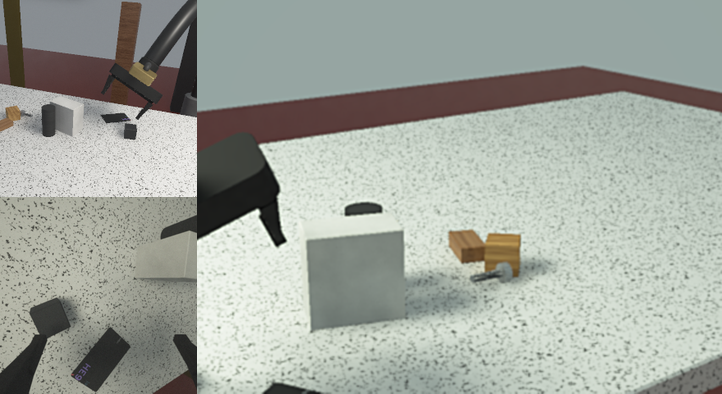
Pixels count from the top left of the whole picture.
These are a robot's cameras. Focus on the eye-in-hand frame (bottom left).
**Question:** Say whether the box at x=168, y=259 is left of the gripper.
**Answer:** No.

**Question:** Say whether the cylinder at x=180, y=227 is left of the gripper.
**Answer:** No.

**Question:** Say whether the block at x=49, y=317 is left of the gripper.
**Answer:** Yes.

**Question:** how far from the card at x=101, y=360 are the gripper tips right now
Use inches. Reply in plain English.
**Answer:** Right now, the card at x=101, y=360 is 4.3 inches from the gripper tips.

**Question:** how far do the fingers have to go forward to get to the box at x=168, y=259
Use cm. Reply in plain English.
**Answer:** The box at x=168, y=259 lies ahead of the gripper tips, along the gripper axis, by 7.5 centimeters.

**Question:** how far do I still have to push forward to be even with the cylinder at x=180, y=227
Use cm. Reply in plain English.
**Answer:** In the gripper's forward direction, the gap from the tips to the cylinder at x=180, y=227 measures 13.2 centimeters.

